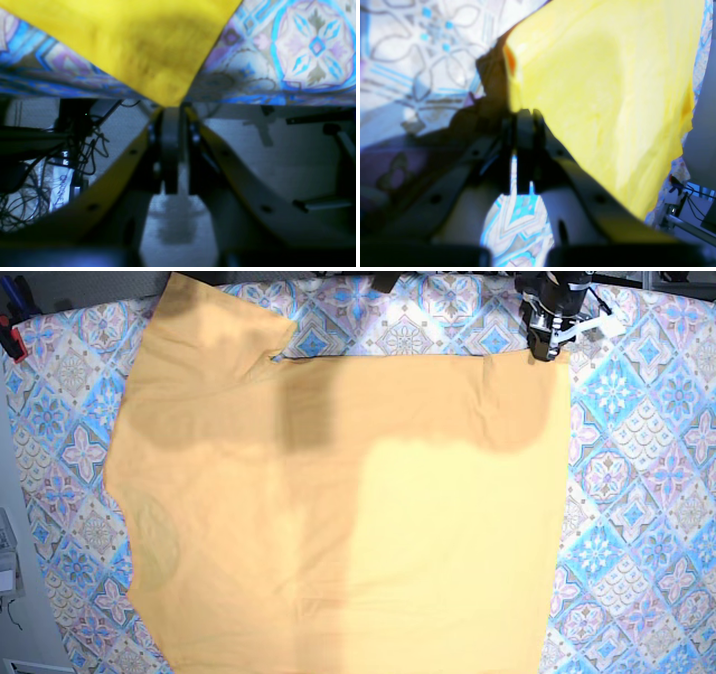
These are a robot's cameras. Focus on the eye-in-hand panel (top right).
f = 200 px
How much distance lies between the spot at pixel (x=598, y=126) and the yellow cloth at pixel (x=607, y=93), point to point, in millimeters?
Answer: 33 millimeters
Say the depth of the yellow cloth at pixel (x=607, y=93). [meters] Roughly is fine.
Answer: Close to 0.20 meters.
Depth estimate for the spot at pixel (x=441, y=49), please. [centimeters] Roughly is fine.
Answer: Roughly 8 centimeters.
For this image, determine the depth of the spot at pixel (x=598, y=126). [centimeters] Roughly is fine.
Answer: I'd say 21 centimeters.
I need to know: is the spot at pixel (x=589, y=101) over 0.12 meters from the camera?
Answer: Yep
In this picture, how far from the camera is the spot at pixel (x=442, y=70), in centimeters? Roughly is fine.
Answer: I'd estimate 8 centimeters.
